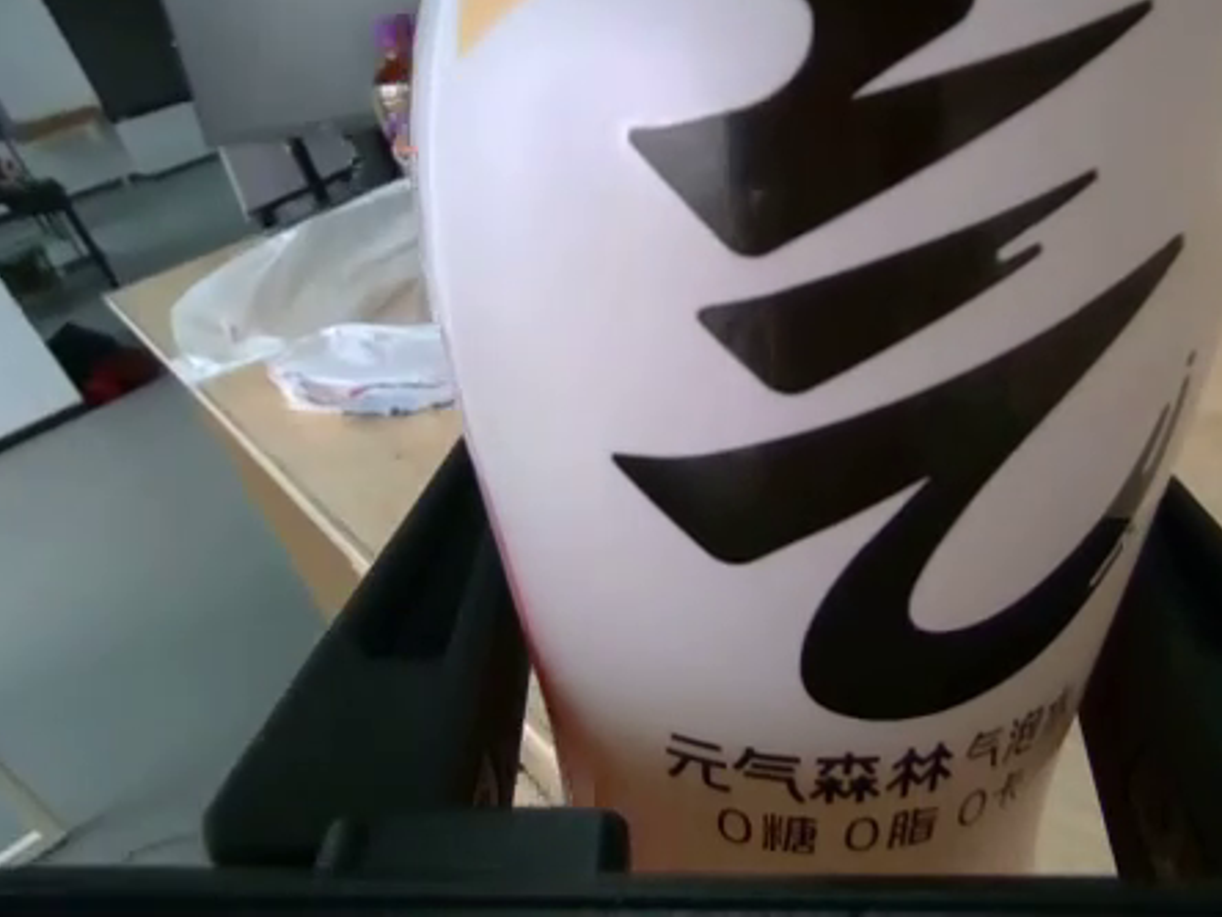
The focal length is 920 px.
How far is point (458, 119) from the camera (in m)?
0.061
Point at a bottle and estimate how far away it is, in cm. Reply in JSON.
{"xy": [840, 163], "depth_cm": 5.4}
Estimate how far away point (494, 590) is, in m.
0.091
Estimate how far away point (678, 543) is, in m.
0.067
